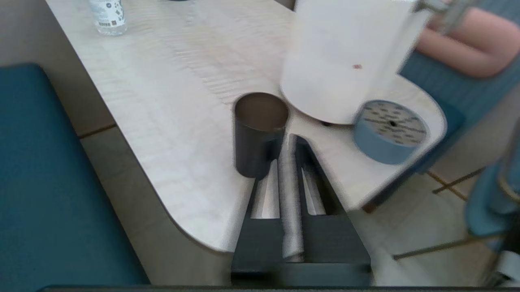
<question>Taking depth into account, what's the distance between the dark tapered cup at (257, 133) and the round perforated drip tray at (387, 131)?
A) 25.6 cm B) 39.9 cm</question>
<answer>A)</answer>
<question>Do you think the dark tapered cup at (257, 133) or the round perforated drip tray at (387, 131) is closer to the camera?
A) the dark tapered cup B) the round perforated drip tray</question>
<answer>A)</answer>
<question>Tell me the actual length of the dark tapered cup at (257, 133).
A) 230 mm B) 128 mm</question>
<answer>B)</answer>
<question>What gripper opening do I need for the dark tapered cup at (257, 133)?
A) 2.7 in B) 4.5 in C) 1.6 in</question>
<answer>A)</answer>
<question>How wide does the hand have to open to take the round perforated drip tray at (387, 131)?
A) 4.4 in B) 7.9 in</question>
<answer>A)</answer>
